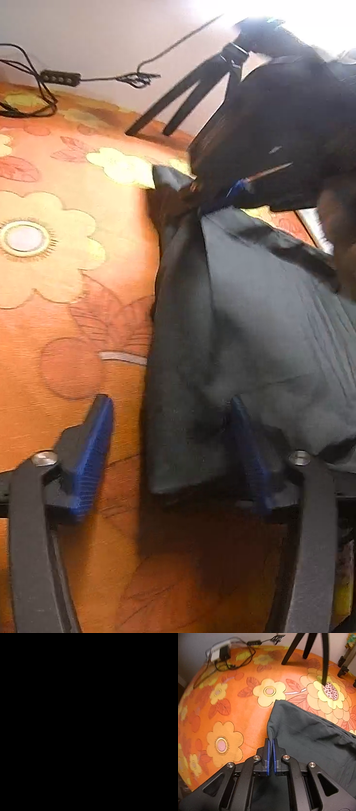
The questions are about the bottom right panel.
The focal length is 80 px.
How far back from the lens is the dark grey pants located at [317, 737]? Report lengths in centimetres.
13.0
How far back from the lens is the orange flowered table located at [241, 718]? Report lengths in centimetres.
16.5
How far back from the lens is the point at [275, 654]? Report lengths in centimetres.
20.8
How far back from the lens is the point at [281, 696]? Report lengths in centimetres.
16.6
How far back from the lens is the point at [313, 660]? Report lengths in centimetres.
18.9
